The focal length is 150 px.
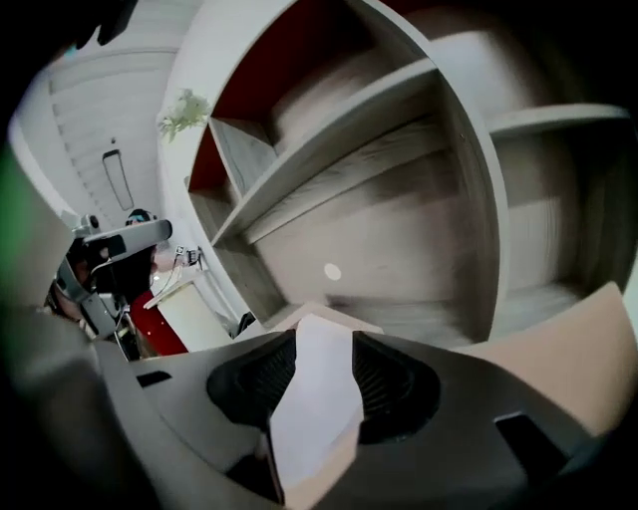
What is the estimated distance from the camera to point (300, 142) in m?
0.14

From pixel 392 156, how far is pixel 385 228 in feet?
0.41

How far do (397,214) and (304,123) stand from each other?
0.25m

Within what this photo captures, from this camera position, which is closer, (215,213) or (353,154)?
(353,154)

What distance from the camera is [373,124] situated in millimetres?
152

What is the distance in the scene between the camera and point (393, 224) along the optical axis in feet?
0.83

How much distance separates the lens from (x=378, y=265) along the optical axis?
1.010ft

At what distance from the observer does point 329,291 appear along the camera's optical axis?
42.8cm

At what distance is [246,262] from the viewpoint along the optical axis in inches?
20.25

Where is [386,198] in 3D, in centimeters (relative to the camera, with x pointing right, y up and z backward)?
(11.2, 10.2, -23.9)

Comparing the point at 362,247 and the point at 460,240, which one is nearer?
the point at 460,240

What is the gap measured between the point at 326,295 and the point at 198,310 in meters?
0.92

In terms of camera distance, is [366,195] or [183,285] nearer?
[366,195]

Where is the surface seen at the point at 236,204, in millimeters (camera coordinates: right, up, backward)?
(-295, 183, -466)

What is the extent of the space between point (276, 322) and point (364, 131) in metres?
0.56

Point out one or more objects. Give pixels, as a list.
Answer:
- brown folder (589,338)
- sheet (313,397)

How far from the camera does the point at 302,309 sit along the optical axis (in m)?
0.39

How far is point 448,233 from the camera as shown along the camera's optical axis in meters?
0.21
